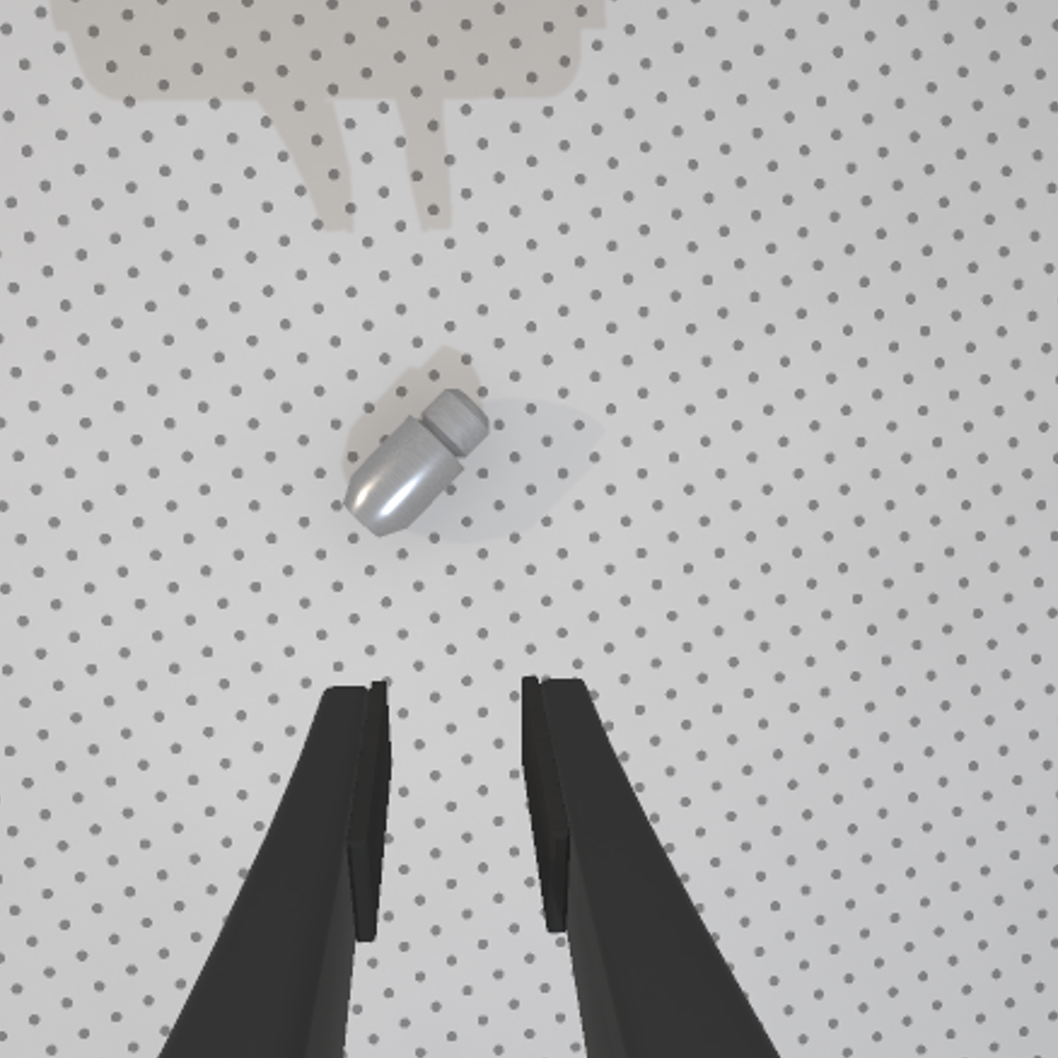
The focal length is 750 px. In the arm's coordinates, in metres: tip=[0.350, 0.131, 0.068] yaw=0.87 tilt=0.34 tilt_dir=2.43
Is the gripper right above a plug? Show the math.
Plug: at (416, 464)
Where the gripper would land: (450, 600)
Error right in the picture ≈ -0.008 m
Error up in the picture ≈ 0.039 m
Picture right, in the arm's axes = (cos(yaw), sin(yaw)) = (cos(0.87), sin(0.87)) = (0.645, 0.764)
Picture up, in the arm's axes = (-sin(yaw), cos(yaw)) = (-0.764, 0.645)
Move = error right × picture right + error up × picture up = -0.008 × (0.645, 0.764) + 0.039 × (-0.764, 0.645) = (-0.035, 0.019) m
Target = tip + move = (0.350, 0.131) + (-0.035, 0.019) = (0.315, 0.150) m
Distance to move = √((-0.035)² + 0.019²) = 0.040 m
Lined up (within 0.02 m)? 0.040 ≥ 0.02, so no
